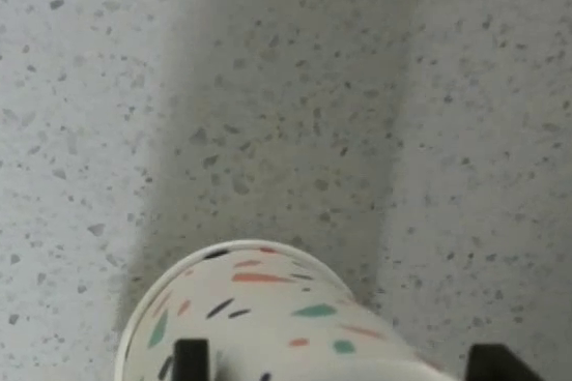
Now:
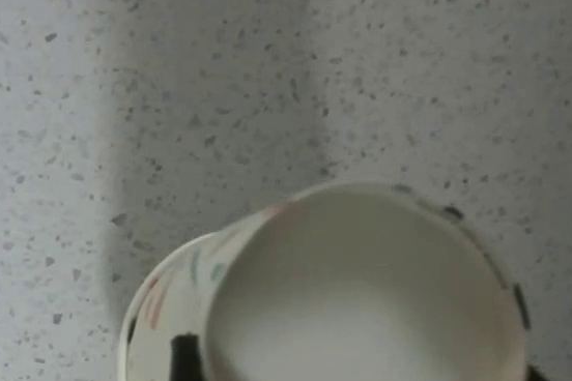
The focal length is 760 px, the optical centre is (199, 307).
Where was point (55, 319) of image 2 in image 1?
[11, 319]
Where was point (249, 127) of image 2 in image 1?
[256, 153]
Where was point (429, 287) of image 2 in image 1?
out of view
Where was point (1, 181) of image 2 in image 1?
out of view
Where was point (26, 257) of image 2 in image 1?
out of view
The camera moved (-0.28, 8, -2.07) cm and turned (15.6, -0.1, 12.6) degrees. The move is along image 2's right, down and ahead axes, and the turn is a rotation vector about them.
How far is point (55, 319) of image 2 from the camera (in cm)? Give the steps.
Match in image 1: (11, 319)
Lens distortion: small
With the camera's turn undone = (11, 319) rotated by (-15.6, 0.1, -12.6) degrees = (34, 574)
Shift in y = 574 − 319 = 255 px
Pixels from centre = 574 − 307 = 267 px
Depth = (focal length × move down − pixels from centre × move ahead) / shift = (760 × 8 − 267 × (-2.07)) / 255 = (6080 − (-552.69)) / 255 = 6632.69 / 255 = 26.0 cm
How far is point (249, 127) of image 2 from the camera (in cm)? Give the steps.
Match in image 1: (256, 153)
Lens distortion: small
With the camera's turn undone = (256, 153) rotated by (-15.6, 0.1, -12.6) degrees = (244, 352)
Shift in y = 352 − 127 = 225 px
Pixels from centre = 352 − 307 = 45 px
Depth = (focal length × move down − pixels from centre × move ahead) / shift = (760 × 8 − 45 × (-2.07)) / 225 = (6080 − (-93.15)) / 225 = 6173.15 / 225 = 27.4 cm
